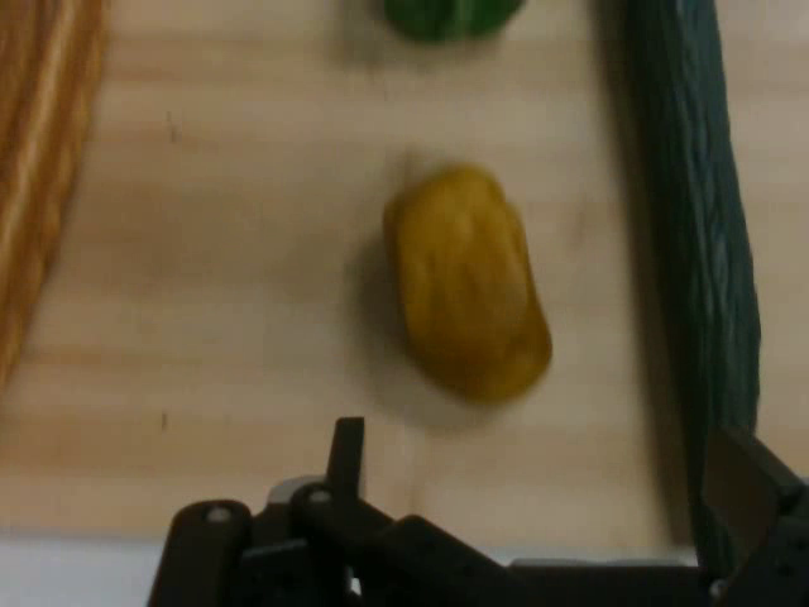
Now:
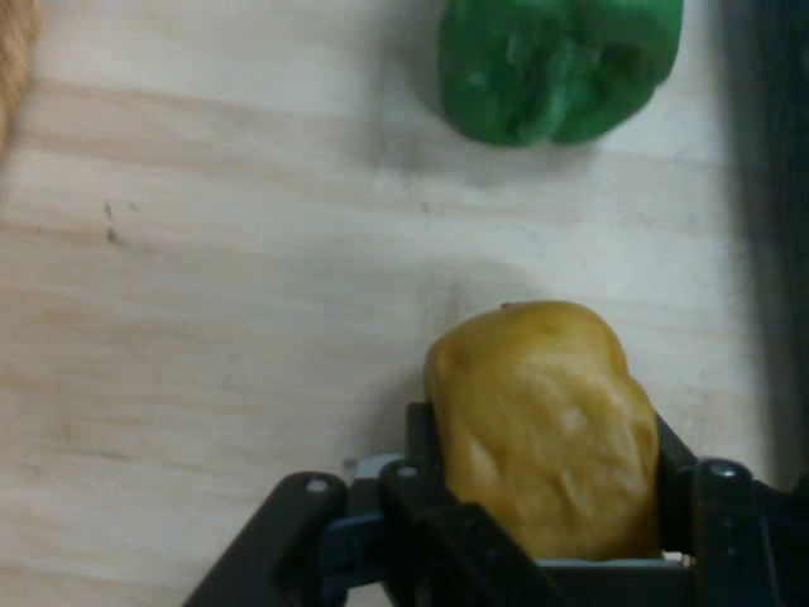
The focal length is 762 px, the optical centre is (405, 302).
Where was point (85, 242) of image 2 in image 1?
[156, 138]
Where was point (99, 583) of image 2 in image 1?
[196, 351]
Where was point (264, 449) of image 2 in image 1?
[292, 261]
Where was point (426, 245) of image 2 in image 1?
[387, 117]
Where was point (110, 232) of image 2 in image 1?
[172, 135]
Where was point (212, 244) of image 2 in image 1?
[242, 131]
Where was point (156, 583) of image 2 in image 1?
[232, 348]
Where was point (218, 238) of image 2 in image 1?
[245, 126]
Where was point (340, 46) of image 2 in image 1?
out of view
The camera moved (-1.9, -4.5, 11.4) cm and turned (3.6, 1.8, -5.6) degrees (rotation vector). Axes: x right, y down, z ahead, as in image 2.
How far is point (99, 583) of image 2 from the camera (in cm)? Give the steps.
Match in image 1: (196, 351)
Lens distortion: small
Corrected for the turn = (196, 351) rotated by (-3.6, -1.8, 5.6) degrees = (163, 378)
Disparity in y = 378 − 583 = -205 px
Pixels from centre = 378 − 302 = 76 px
Depth = (focal length × move down − pixels from centre × move ahead) ÷ disparity = (762 × (-4.5) − 76 × 11.4) ÷ (-205) = (-3429 − 866.4) ÷ (-205) = -4295.4 ÷ (-205) = 21.0 cm
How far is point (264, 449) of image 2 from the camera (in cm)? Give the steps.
Match in image 1: (292, 261)
Lens distortion: small
Corrected for the turn = (292, 261) rotated by (-3.6, -1.8, 5.6) degrees = (270, 297)
Disparity in y = 297 − 449 = -152 px
Pixels from centre = 297 − 302 = -5 px
Depth = (focal length × move down − pixels from centre × move ahead) ÷ disparity = (762 × (-4.5) − (-5) × 11.4) ÷ (-152) = (-3429 − (-57)) ÷ (-152) = -3372 ÷ (-152) = 22.2 cm
